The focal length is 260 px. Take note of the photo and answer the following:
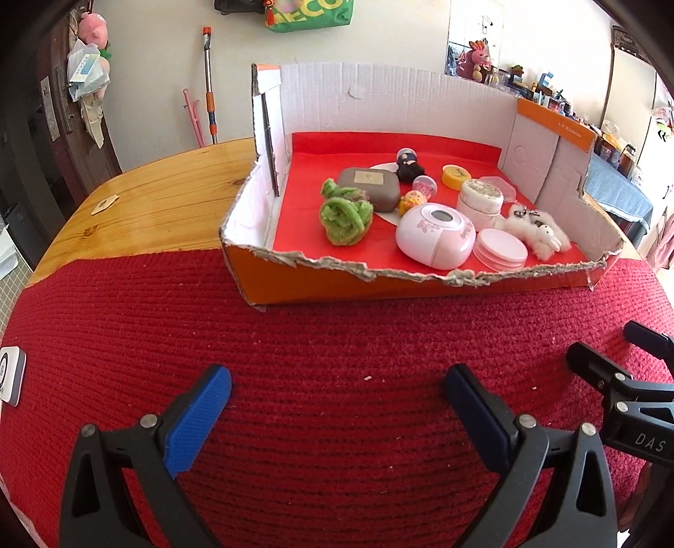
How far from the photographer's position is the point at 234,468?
83mm

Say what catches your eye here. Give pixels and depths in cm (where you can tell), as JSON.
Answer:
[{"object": "fuzzy white plush keychain", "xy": [537, 230], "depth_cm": 14.5}, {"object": "round window", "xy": [442, 216]}, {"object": "white speckled round jar", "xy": [480, 200], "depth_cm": 15.5}, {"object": "dark red knitted cloth", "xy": [295, 358], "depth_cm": 11.6}, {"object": "green fuzzy yarn knot", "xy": [346, 217], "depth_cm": 13.9}, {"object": "brown rounded case", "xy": [371, 188], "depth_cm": 17.2}]

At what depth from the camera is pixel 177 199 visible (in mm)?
226

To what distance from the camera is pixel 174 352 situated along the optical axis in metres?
0.115

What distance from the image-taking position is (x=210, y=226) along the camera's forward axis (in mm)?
188

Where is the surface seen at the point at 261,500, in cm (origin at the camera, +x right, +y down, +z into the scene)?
(-3.1, 8.4, 7.5)

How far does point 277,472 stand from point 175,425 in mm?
47

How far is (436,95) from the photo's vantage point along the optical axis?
0.205 metres

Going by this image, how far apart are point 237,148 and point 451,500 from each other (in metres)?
0.422

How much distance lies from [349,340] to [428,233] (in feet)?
0.226

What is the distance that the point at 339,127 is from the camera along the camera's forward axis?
23.4cm

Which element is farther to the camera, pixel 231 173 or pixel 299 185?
pixel 231 173

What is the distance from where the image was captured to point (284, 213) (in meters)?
0.182

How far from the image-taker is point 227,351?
0.118m

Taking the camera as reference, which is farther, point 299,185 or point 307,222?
point 299,185

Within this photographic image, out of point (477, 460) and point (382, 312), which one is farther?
point (382, 312)

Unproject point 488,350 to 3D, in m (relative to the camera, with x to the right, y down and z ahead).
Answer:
(0.079, 0.030, 0.116)

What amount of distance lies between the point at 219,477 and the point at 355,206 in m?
0.155
